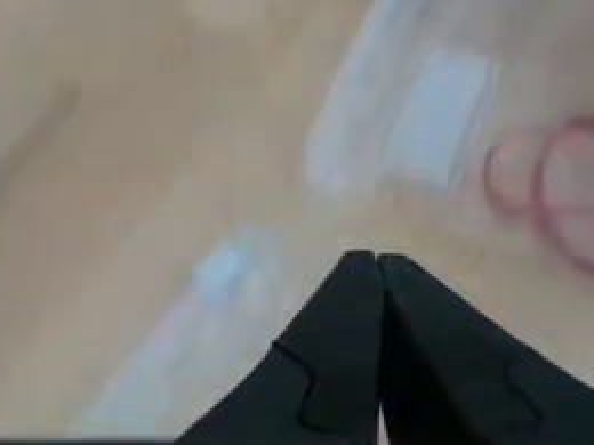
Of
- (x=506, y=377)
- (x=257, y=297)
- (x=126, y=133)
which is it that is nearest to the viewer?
(x=506, y=377)

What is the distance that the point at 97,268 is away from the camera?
0.21 m

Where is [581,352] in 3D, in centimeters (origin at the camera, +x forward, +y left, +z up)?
(19.8, -7.6, -3.4)

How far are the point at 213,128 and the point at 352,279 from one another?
142mm

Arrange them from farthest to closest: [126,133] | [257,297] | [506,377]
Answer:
[126,133] > [257,297] > [506,377]

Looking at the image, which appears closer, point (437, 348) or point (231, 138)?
point (437, 348)

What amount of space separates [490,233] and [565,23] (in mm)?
90

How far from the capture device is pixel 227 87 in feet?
0.77

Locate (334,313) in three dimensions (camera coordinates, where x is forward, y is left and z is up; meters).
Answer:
(0.084, -0.004, -0.010)

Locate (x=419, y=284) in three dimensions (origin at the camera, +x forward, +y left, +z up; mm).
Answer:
(94, -15, -8)

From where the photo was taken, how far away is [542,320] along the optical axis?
0.663 feet

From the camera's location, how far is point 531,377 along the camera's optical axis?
69 millimetres

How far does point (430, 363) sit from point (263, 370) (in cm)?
1.6

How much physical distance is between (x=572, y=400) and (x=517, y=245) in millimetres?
153

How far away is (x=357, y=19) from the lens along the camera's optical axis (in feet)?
0.82

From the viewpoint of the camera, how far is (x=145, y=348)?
196 millimetres

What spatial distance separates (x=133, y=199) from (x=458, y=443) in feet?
0.54

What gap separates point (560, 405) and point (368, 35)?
0.651 feet

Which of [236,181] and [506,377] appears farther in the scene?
[236,181]

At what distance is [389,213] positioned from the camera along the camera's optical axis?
8.48 inches

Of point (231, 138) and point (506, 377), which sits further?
point (231, 138)

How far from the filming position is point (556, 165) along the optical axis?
224 mm

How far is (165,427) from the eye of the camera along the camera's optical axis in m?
0.19
